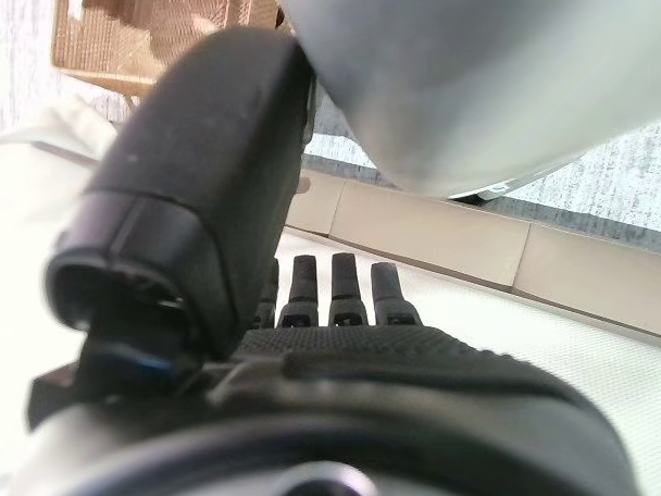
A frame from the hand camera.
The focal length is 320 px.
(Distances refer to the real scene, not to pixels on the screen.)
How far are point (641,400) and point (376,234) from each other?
26.1 centimeters

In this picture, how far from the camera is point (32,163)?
44.0 centimeters

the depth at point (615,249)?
35.3 centimeters

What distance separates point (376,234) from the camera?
41.3 centimeters

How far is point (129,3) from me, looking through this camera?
62.3 centimeters

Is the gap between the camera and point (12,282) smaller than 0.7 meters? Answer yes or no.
yes

